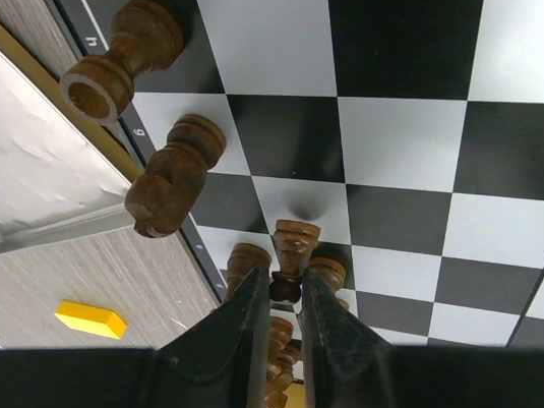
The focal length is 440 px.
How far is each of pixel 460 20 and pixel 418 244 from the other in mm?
78

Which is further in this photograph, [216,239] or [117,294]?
[117,294]

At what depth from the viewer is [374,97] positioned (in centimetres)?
11.0

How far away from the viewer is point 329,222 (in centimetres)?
15.4

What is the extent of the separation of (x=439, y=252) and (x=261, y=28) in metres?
0.093

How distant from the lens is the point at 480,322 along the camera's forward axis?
0.173 meters

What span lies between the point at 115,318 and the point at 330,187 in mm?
267

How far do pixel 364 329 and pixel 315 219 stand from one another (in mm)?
69

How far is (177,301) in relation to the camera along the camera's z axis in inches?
11.52

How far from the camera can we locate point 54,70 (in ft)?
0.533

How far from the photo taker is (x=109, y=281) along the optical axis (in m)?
0.300

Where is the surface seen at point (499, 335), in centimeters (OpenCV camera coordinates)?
(9.5, 5.4, 17.6)

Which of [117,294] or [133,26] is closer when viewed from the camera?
[133,26]

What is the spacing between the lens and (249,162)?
0.468ft

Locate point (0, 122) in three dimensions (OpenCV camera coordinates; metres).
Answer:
(-0.116, -0.035, 0.193)

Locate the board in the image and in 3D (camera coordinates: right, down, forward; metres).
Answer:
(509, 177), at (0.064, -0.007, 0.116)

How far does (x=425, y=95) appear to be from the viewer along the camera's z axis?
0.347ft

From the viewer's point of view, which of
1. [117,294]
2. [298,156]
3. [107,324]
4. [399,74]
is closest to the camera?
[399,74]
